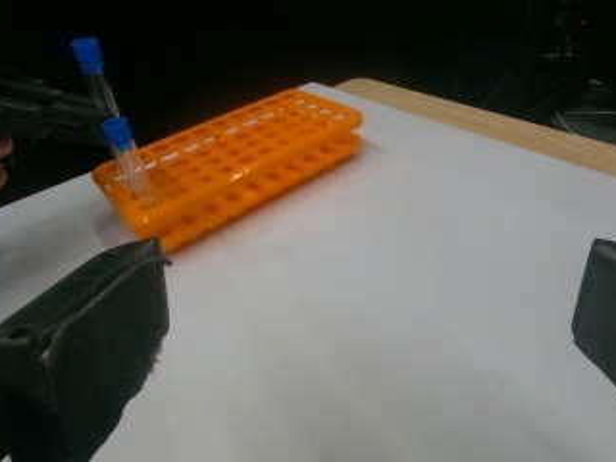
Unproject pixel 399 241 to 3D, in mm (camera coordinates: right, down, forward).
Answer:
(74, 8, 333)

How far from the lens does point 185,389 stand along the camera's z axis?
25.7 cm

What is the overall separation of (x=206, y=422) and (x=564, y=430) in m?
0.19

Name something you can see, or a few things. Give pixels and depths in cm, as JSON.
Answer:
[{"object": "orange rack", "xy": [247, 145], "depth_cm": 39.7}, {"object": "held tube", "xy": [95, 74], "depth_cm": 27.7}]

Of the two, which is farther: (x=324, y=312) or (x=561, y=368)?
(x=324, y=312)

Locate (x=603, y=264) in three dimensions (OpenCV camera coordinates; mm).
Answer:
(56, 6, 77)

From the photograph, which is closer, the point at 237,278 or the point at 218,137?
the point at 237,278

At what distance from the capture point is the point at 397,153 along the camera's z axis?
0.44m

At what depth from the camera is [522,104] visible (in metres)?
1.49

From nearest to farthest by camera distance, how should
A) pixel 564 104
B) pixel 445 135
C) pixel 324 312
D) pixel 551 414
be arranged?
pixel 551 414
pixel 324 312
pixel 445 135
pixel 564 104

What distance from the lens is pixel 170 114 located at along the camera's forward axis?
1089mm

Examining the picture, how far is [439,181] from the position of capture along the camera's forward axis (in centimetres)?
39.0

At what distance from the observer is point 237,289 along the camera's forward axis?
31.7 cm

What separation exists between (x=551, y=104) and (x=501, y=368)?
1777 millimetres

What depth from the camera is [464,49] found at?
1.41m

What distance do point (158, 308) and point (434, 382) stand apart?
0.639ft

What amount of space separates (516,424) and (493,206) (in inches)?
7.48

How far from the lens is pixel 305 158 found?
1.354 ft
